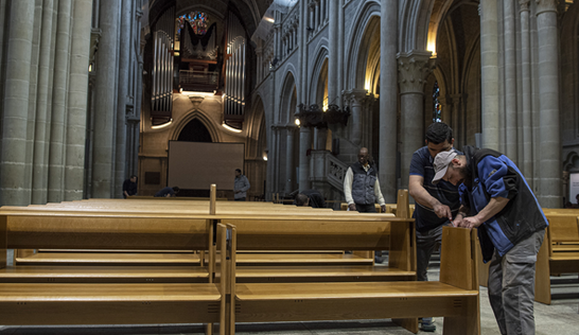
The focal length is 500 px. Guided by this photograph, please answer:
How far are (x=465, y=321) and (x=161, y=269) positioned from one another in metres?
1.97

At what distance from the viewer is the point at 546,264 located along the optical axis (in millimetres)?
4556

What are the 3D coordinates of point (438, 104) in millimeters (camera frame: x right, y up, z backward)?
(6729, 2856, -22858)

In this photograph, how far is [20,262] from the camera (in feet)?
11.2

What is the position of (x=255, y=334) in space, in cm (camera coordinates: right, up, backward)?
(-23, -110, -333)

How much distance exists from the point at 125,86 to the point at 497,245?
1372 cm

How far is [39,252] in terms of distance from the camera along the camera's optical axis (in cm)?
406

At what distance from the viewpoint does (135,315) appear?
2518mm

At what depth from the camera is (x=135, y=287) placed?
8.80 ft

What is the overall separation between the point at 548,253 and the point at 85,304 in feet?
13.2

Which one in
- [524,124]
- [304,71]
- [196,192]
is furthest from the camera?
[196,192]

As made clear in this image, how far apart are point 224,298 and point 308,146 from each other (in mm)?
18130

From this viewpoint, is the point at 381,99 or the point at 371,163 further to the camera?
the point at 381,99

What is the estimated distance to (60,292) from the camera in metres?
2.50

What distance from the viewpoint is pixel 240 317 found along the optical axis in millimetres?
2597

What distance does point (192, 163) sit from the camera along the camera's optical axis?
25326 millimetres

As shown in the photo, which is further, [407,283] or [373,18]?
[373,18]

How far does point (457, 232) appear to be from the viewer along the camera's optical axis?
2.90 meters

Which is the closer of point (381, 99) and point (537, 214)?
point (537, 214)

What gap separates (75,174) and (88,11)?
2525mm

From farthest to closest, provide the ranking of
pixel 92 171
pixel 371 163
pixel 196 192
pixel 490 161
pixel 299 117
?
pixel 196 192 → pixel 299 117 → pixel 92 171 → pixel 371 163 → pixel 490 161

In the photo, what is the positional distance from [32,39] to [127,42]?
9102 millimetres

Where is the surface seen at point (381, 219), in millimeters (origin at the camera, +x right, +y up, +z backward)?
(605, -346, -3340)
